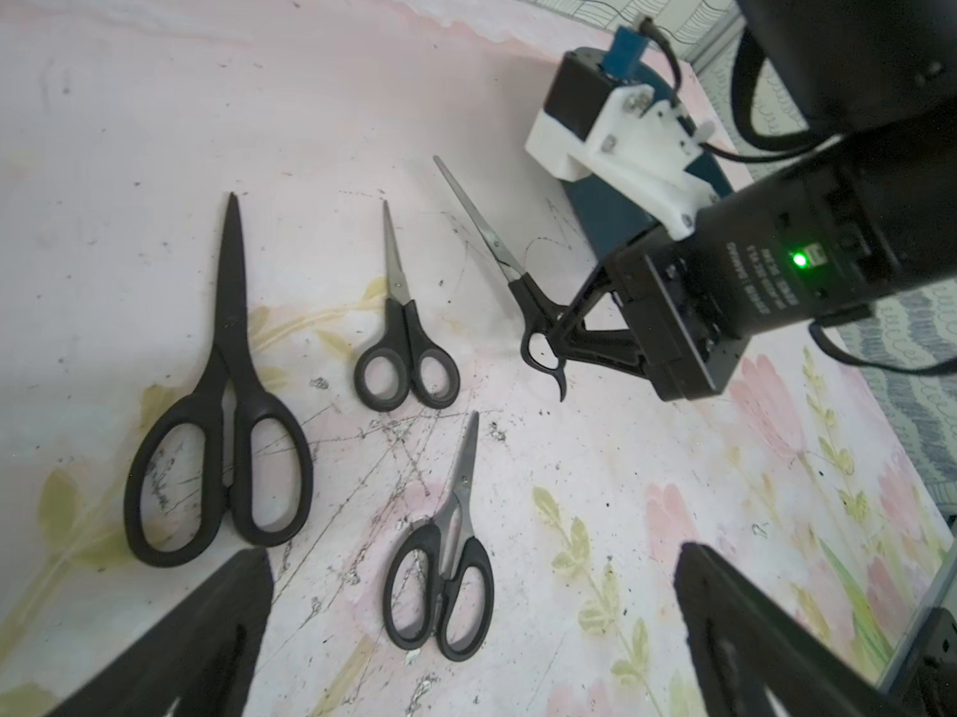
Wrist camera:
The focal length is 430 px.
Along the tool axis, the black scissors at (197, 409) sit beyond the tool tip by 4 in.
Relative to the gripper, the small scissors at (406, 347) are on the left.
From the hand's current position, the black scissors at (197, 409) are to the left.
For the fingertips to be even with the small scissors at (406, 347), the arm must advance 6 in.
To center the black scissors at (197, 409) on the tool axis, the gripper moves 5 in to the left and 1 in down.
